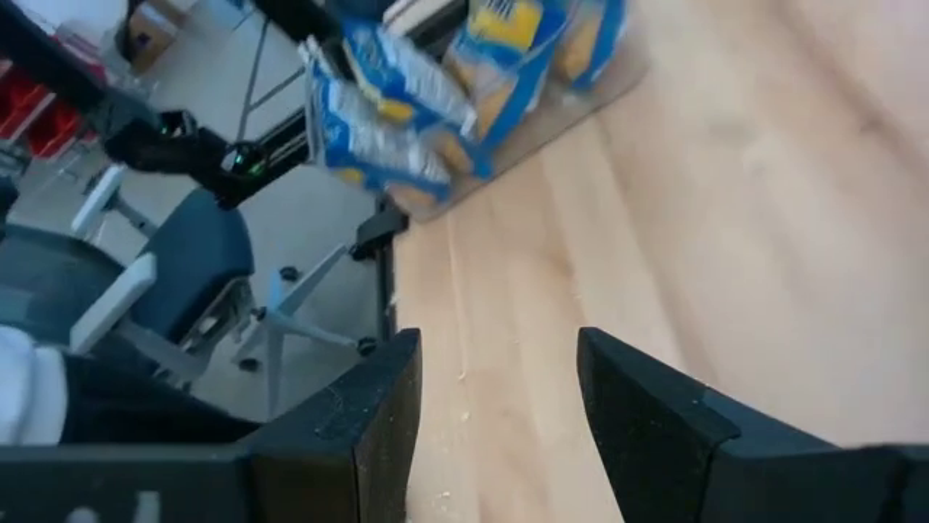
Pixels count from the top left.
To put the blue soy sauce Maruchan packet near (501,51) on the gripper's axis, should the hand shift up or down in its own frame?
Up.
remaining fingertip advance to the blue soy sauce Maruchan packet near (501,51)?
0.291 m.
